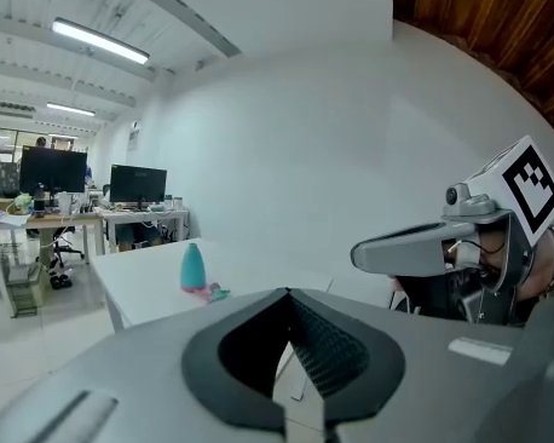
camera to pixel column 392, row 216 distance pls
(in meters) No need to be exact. About 1.14 meters.
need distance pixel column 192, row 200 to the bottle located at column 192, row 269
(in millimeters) About 1736 millimeters.
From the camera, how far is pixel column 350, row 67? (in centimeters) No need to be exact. About 110 centimeters.
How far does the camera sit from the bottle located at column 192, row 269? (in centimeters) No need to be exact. About 51 centimeters.
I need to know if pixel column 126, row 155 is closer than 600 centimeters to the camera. Yep.
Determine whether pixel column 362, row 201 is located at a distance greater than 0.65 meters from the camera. Yep.
